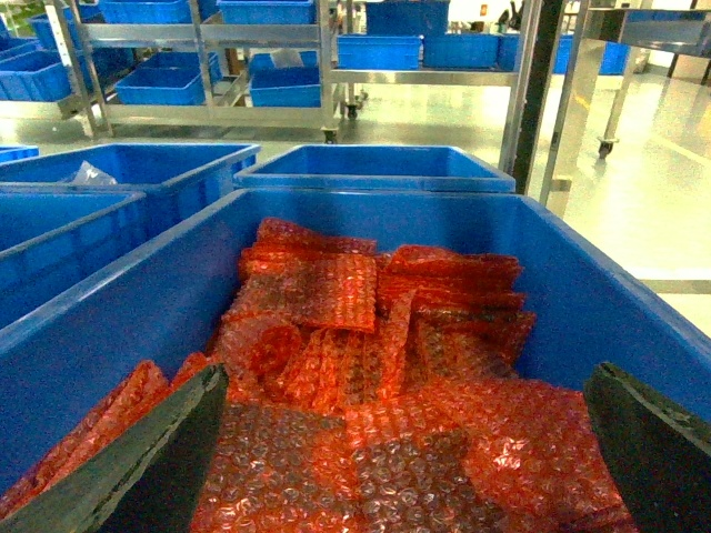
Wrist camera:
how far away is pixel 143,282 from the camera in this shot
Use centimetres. I'd say 31.4cm.
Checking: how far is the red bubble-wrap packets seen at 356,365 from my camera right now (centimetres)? About 34.7cm from the camera.
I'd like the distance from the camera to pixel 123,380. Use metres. Close to 0.287m.
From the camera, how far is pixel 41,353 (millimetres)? I'd estimate 225mm.
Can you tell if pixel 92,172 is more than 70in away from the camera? no
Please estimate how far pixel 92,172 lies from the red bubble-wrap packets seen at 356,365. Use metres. Around 0.710m, point to point.
